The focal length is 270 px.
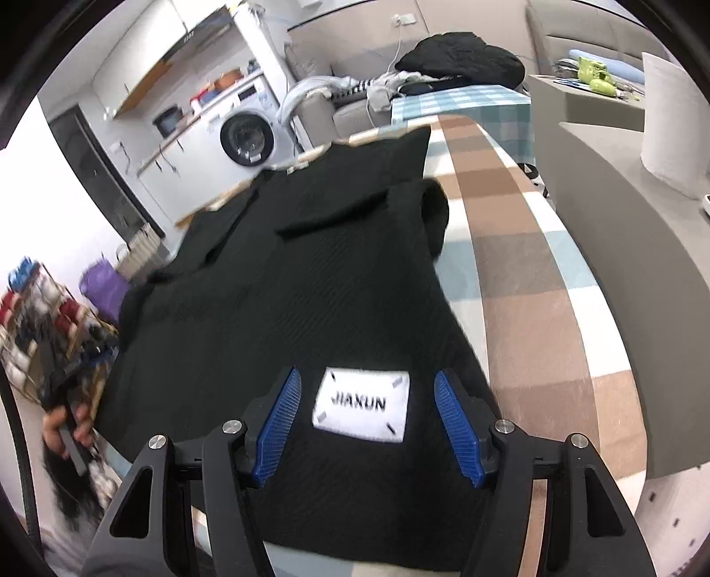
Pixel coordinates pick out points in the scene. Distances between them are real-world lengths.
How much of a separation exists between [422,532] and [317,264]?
240 millimetres

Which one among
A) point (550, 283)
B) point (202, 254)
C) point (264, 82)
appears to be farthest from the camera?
point (264, 82)

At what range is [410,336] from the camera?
7.01 inches

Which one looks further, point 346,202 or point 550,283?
point 346,202

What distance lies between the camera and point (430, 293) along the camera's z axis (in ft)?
0.58

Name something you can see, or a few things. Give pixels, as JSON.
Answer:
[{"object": "grey counter", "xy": [621, 248]}]

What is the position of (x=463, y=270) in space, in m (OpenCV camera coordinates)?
(0.080, -0.029, 0.208)

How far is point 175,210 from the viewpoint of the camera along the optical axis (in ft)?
7.61

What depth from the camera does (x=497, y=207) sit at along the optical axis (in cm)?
24.0

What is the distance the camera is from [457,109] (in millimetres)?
842

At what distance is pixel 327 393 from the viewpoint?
7.09 inches

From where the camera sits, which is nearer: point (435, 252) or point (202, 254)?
point (435, 252)

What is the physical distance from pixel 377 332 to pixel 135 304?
508 mm

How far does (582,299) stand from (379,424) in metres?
0.17

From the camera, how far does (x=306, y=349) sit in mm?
207

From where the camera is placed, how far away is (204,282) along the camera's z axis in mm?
351

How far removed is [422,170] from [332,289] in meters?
0.21

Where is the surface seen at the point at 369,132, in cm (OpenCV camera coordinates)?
(1.2, -40.8, 54.3)
